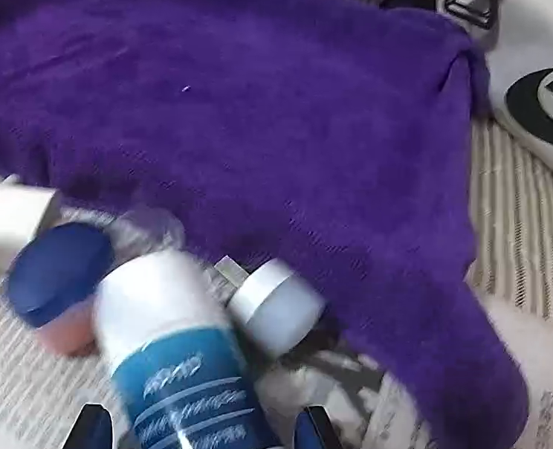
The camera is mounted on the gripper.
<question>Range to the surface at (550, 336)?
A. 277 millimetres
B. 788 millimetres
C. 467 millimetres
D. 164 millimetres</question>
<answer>D.</answer>
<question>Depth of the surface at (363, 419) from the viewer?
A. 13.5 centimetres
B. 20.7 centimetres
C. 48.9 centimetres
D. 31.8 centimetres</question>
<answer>A.</answer>
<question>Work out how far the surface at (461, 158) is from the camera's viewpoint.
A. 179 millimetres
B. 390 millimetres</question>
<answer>A.</answer>
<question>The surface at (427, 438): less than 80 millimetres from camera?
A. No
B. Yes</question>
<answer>A.</answer>
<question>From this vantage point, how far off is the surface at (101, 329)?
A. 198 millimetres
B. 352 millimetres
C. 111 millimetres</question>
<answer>C.</answer>
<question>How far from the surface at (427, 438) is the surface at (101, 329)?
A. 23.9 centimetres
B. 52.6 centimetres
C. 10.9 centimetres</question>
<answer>C.</answer>
